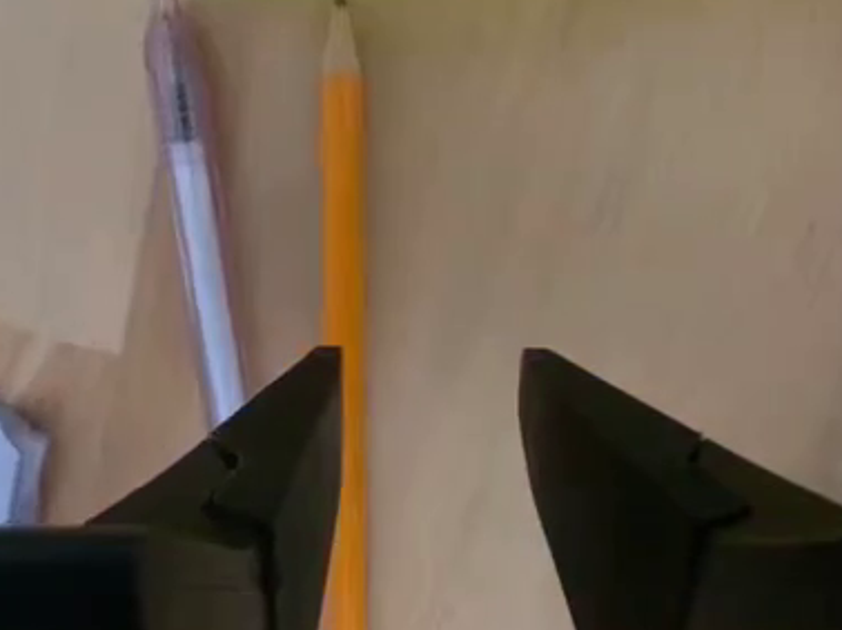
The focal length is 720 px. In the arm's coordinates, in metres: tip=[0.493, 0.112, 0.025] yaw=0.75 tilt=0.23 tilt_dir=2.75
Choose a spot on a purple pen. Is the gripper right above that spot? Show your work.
Purple pen: at (192, 228)
Where the gripper would land: (442, 333)
Error right in the image ≈ -0.045 m
Error up in the image ≈ 0.019 m
Image right, in the arm's axes = (cos(yaw), sin(yaw)) = (cos(0.75), sin(0.75)) = (0.732, 0.682)
Image up, in the arm's axes = (-sin(yaw), cos(yaw)) = (-0.682, 0.732)
Move = error right * image right + error up * image up = -0.045 * (0.732, 0.682) + 0.019 * (-0.682, 0.732) = (-0.046, -0.017) m
Target = tip + move = (0.493, 0.112) + (-0.046, -0.017) = (0.447, 0.095) m
Length of the move = sqrt((-0.046)^2 + (-0.017)^2) = 0.049 m
Lined up (within 0.02 m)? 0.049 >= 0.02, so no
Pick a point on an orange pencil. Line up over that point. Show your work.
Orange pencil: at (341, 228)
Where the gripper would land: (442, 333)
Error right in the image ≈ -0.018 m
Error up in the image ≈ 0.019 m
Image right, in the arm's axes = (cos(yaw), sin(yaw)) = (cos(0.75), sin(0.75)) = (0.732, 0.682)
Image up, in the arm's axes = (-sin(yaw), cos(yaw)) = (-0.682, 0.732)
Move = error right * image right + error up * image up = -0.018 * (0.732, 0.682) + 0.019 * (-0.682, 0.732) = (-0.026, 0.002) m
Target = tip + move = (0.493, 0.112) + (-0.026, 0.002) = (0.467, 0.114) m
Length of the move = sqrt((-0.026)^2 + 0.002^2) = 0.026 m
Lined up before the move (within 0.02 m)? 0.026 >= 0.02, so no
